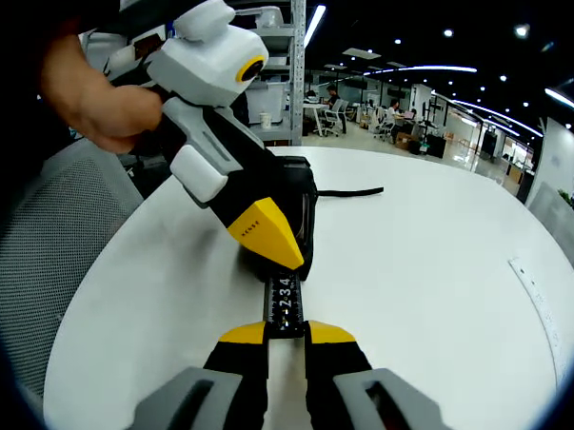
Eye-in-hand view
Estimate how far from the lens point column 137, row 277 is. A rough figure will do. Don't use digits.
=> fifteen centimetres
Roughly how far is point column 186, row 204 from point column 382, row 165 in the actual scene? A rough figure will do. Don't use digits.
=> forty-one centimetres
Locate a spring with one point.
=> spring not found
